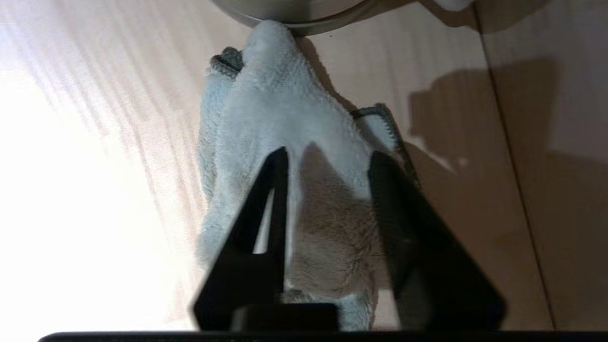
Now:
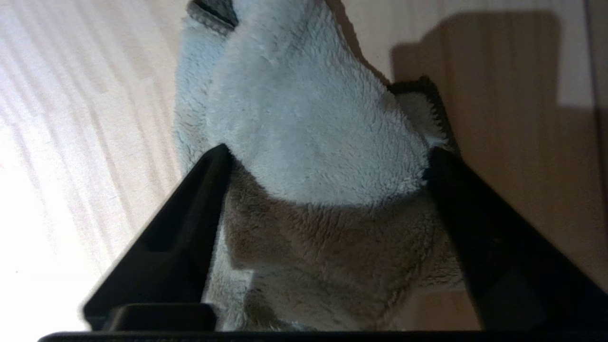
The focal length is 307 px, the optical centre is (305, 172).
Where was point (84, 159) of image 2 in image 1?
[127, 171]
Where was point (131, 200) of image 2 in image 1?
[162, 203]
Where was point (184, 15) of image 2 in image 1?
[208, 66]
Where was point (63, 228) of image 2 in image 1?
[106, 227]
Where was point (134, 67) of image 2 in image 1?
[170, 102]
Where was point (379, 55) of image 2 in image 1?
[348, 89]
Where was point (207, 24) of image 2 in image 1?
[223, 72]
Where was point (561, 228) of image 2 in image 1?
[495, 216]
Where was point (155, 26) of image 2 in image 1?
[186, 73]
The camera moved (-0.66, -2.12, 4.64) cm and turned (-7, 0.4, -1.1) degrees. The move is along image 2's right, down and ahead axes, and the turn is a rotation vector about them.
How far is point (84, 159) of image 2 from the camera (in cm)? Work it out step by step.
Match in image 1: (127, 171)
Lens distortion: small
Corrected for the turn = (127, 171) rotated by (7, -0.4, 1.1) degrees = (123, 130)
Shift in x = 123 - 84 = 39 px
Pixels from centre = 123 - 305 = -182 px
Depth = (focal length * move right - pixels from centre * move ahead) / shift = (307 * (-0.66) - (-182) * 4.64) / 39 = (-202.62 - (-844.48)) / 39 = 641.86 / 39 = 16.5 cm
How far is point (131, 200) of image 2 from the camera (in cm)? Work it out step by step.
Match in image 1: (162, 203)
Lens distortion: small
Corrected for the turn = (162, 203) rotated by (7, -0.4, 1.1) degrees = (160, 163)
Shift in y = 163 - 200 = -37 px
Pixels from centre = 163 - 172 = -9 px
Depth = (focal length * move down - pixels from centre * move ahead) / shift = (307 * (-2.12) - (-9) * 4.64) / (-37) = (-650.84 - (-41.76)) / (-37) = -609.08 / (-37) = 16.5 cm
